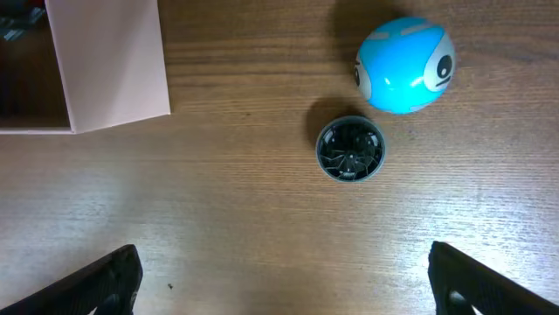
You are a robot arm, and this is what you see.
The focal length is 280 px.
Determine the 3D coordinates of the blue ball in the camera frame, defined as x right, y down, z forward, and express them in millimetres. (75, -57, 163)
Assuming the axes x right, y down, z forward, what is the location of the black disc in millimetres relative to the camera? (55, -8, 212)
